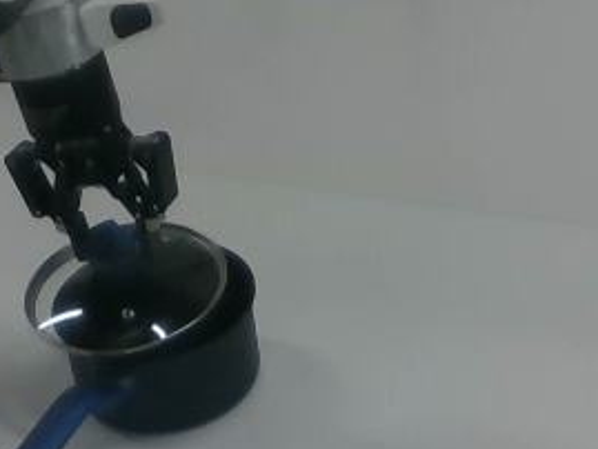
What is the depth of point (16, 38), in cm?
96.8
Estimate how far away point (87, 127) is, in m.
1.009
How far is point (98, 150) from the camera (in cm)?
103.6
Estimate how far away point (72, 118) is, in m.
1.003
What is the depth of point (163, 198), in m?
1.038
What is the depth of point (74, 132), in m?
1.008
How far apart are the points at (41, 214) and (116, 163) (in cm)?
9.3
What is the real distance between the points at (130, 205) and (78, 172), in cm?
4.8
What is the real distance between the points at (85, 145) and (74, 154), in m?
0.014
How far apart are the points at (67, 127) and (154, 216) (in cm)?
10.6
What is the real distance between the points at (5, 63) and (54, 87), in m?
0.039
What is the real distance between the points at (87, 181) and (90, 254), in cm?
8.0
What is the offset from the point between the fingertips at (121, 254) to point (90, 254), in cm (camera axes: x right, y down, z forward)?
-2.7, 0.0, 1.2
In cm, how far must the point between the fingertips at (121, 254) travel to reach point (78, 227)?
4.1
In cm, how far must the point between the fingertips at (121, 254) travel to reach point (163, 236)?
4.5
